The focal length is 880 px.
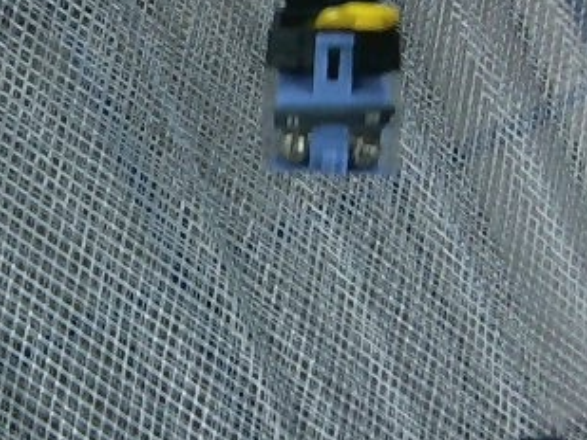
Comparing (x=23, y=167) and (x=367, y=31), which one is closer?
(x=367, y=31)

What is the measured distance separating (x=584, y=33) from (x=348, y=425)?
0.187 meters

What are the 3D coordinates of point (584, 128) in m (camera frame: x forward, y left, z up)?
(0.379, -0.118, 0.038)

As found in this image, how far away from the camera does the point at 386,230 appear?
355 mm

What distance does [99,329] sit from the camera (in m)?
0.325

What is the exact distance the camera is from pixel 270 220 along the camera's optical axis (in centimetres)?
34.4

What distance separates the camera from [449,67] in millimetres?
364

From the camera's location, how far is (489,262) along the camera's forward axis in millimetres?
366

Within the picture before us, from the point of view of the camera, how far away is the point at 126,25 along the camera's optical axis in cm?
33.3

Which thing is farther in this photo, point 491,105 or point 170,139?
point 491,105

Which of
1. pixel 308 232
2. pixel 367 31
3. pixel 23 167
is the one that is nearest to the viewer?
pixel 367 31

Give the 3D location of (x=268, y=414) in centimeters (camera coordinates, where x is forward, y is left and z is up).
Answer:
(33.9, 1.0, -7.2)

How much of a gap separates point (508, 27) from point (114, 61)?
16.1 centimetres

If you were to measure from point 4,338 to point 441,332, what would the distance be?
0.168 m

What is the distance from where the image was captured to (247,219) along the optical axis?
1.123 feet

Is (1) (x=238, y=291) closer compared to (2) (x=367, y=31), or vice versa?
(2) (x=367, y=31)

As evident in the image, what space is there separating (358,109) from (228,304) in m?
0.101

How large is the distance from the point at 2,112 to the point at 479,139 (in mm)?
189

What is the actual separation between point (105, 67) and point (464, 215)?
15.3 centimetres

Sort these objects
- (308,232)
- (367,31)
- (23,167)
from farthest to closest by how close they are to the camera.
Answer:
(308,232) > (23,167) > (367,31)

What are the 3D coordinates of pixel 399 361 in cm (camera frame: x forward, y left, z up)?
(35.4, -4.0, -5.4)

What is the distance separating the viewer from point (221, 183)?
1.119ft

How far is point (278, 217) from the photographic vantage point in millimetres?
345
